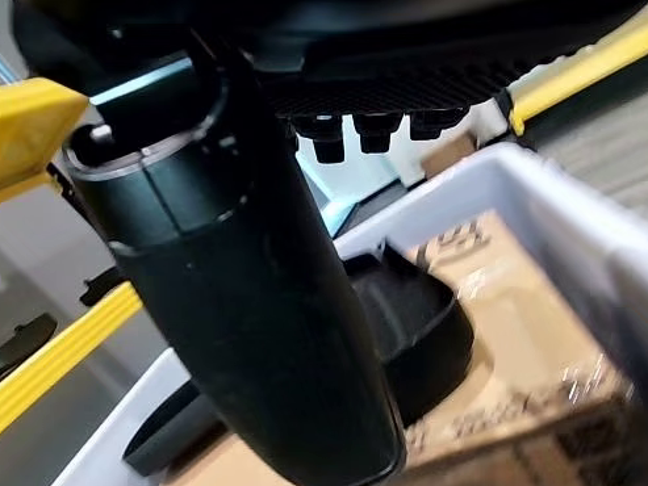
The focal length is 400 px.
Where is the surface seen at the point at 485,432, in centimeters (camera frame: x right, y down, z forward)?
(7.0, 8.3, 16.9)

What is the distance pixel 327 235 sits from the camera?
6.7 centimetres

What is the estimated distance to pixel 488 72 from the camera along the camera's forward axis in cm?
6.1

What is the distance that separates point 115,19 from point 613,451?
8.71 inches

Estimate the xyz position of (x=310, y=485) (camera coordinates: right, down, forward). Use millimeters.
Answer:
(-3, 48, 77)

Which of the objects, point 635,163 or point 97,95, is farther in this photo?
point 635,163

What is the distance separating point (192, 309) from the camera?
0.057m

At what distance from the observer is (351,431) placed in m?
0.071

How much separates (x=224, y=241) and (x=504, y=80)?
5.1 cm

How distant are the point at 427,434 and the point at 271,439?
14.3cm

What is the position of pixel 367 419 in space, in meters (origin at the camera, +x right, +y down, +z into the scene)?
(0.008, 0.033, 0.073)

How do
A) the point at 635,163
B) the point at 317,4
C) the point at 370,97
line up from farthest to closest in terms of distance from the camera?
the point at 635,163 > the point at 370,97 > the point at 317,4

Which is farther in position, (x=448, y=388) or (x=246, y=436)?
(x=448, y=388)

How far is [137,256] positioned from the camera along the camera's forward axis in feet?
0.177

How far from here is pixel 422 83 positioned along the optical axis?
0.064 metres

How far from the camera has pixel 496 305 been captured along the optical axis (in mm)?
233

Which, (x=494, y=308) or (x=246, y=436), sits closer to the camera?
(x=246, y=436)

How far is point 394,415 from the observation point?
82mm

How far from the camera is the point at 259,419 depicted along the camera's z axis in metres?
0.067

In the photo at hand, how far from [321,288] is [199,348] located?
21 mm

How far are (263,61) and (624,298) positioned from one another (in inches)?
8.70

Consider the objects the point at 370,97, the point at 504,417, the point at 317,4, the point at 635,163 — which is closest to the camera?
the point at 317,4

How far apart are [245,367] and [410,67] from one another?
0.051 meters
